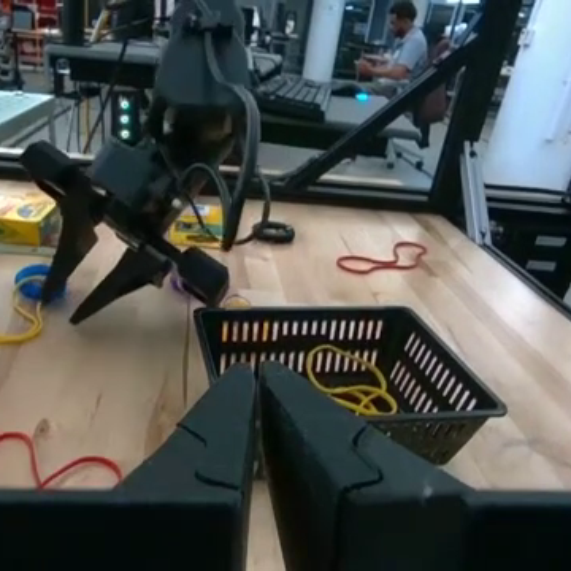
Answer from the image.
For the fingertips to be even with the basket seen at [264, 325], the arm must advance 22.4 cm.
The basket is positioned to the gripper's right.
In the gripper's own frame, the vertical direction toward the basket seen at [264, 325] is down.
